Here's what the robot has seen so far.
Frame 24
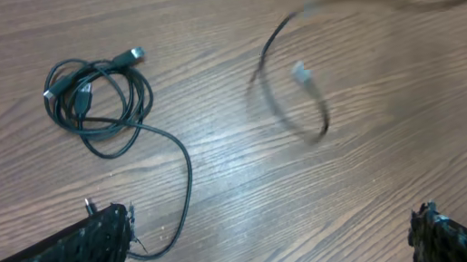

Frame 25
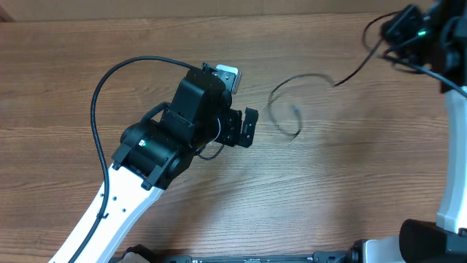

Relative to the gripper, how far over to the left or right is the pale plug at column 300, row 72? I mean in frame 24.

right: 3.7 cm

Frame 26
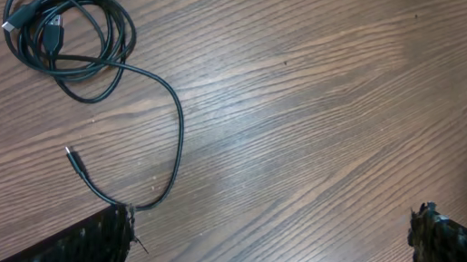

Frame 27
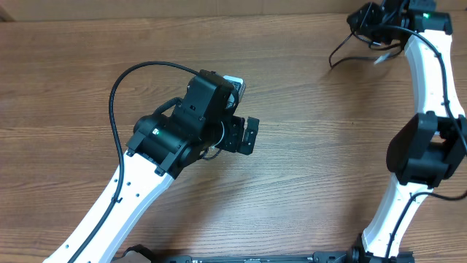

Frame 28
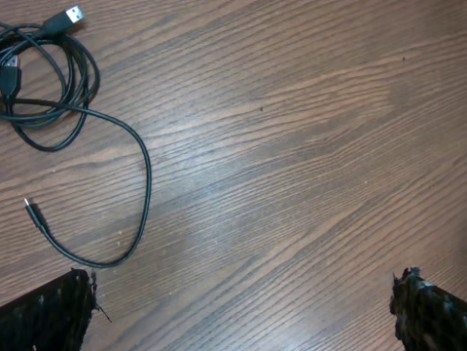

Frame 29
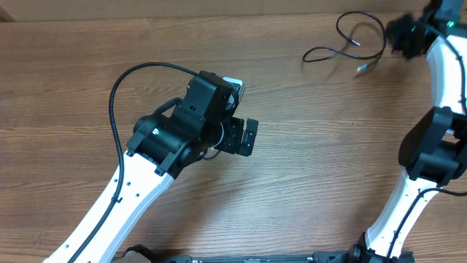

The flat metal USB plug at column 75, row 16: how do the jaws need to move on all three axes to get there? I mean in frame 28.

left: 16.9 cm, up: 7.8 cm, forward: 27.3 cm

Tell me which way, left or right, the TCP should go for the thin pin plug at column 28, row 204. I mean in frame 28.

left

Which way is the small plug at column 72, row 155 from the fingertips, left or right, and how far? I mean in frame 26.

left: 20.8 cm

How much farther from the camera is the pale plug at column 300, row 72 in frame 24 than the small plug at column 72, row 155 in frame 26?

14.7 cm

